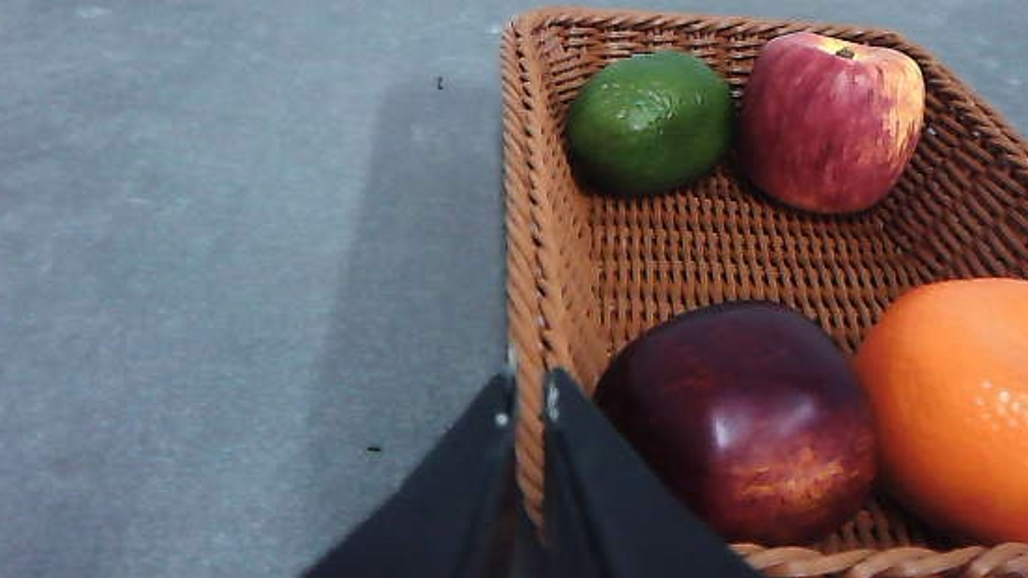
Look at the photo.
To fit around the red-yellow apple at x=833, y=118, the fingers should spread 68 mm.
The green fruit is approximately 71 mm in width.
From where the picture was taken, the red-yellow apple at x=833, y=118 is about 326 mm away.
In this photo, of the green fruit and the orange, the one closer to the camera is the orange.
